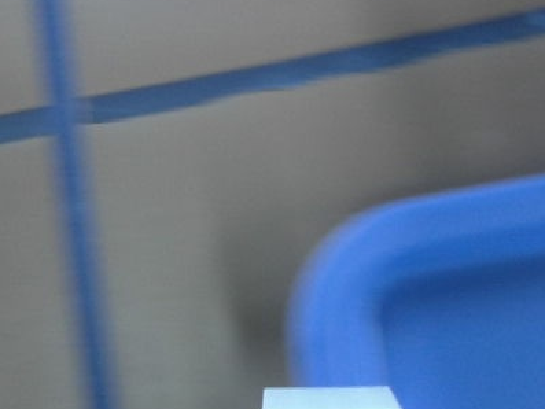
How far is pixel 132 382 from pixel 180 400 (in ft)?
0.060

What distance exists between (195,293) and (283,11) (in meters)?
0.107

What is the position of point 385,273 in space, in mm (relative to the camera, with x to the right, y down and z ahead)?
(37, 23, 210)

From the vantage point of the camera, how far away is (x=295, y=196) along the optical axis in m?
0.230

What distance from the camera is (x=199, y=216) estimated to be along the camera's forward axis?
231 millimetres

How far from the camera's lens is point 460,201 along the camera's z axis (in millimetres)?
196

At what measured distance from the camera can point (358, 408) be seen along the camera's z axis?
0.139 metres

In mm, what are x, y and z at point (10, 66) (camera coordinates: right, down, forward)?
(-95, -50, 236)

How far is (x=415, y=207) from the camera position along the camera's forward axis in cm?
19.6

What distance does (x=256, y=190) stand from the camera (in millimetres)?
231

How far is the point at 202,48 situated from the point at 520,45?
0.380 feet

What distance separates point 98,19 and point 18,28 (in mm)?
29

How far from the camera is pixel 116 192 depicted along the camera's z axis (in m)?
0.232

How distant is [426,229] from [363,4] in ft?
0.295

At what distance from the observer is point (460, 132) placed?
0.757 feet

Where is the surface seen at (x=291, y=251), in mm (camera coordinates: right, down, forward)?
(7, 17, 229)

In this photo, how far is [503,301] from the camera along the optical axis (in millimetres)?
225

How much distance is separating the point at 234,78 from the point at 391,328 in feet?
0.350
